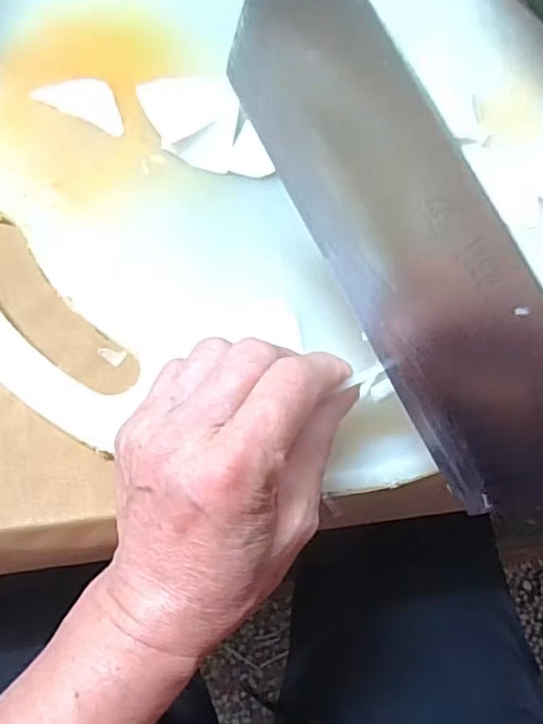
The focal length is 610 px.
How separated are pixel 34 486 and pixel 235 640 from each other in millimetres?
739

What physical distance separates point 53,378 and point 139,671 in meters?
0.12

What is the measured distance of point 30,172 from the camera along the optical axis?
29.9cm

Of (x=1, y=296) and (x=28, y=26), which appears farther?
(x=28, y=26)

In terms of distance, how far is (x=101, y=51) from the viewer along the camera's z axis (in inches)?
13.06

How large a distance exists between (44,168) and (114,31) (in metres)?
0.09

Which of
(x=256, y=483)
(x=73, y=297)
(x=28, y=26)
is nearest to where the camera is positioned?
(x=256, y=483)

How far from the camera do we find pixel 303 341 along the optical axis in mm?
269

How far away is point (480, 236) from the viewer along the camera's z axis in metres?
0.16

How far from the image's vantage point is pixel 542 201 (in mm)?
318

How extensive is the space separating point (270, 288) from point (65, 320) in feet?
0.30

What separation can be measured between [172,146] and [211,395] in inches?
6.31

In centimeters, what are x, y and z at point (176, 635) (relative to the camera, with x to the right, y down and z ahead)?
(-3.2, 9.3, 19.5)

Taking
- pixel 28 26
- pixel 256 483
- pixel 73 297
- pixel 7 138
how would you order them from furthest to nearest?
pixel 28 26 → pixel 7 138 → pixel 73 297 → pixel 256 483

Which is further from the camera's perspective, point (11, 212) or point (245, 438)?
point (11, 212)

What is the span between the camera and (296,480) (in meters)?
0.21

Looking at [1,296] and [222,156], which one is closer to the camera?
[1,296]

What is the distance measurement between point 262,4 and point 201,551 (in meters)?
0.17

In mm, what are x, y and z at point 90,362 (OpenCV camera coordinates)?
(-78, 1, 265)

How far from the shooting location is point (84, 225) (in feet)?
0.95

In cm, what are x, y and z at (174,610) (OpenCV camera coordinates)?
(-3.3, 8.4, 19.5)

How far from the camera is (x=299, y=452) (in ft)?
0.70

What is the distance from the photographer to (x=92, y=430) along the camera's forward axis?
24.6cm
